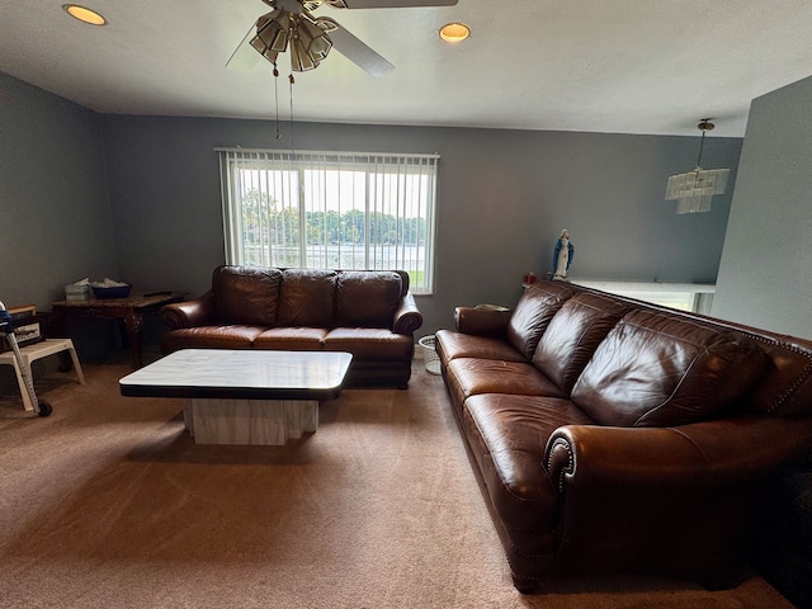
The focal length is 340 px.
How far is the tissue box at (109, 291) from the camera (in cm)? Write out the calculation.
Edges: (92, 293), (131, 291)
Actual size ≈ 35.4 cm
Apparent size = √((131 − 92)² + (293 − 291)²) = 39 px
Depth = focal length × actual size / apparent size = 340 × 35.4 / 39 = 308.6 cm
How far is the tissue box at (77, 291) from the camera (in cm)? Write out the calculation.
Edges: (64, 289), (90, 289)
Actual size ≈ 23.3 cm
Apparent size = 90 − 64 = 26 px
Depth = focal length × actual size / apparent size = 340 × 23.3 / 26 = 304.7 cm
